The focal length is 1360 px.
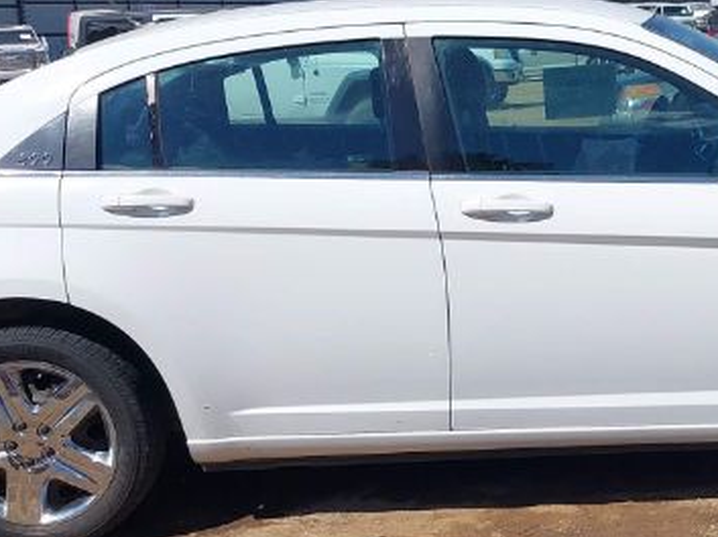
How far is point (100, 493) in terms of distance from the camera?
4.63m

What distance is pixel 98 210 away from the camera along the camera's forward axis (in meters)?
4.49

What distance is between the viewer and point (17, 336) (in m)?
4.56

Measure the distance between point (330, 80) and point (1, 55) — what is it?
1278 inches

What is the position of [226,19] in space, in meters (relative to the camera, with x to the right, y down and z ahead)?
(-0.44, -0.85, 4.82)

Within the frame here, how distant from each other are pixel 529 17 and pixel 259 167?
1.01 m

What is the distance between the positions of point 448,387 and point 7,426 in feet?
4.81

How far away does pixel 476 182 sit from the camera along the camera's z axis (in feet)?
14.2

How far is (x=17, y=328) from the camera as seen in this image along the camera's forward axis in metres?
4.60

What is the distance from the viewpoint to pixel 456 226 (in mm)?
4306

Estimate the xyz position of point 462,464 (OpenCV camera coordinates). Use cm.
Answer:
(40, 76, 524)

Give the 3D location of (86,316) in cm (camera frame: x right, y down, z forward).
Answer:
(-88, 16, 458)

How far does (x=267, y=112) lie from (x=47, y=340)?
1020 millimetres

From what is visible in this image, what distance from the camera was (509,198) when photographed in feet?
14.1

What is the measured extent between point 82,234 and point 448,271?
1.17 m

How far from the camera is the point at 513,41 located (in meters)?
4.41

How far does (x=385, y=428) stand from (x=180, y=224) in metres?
0.92

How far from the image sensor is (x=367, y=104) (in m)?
4.49
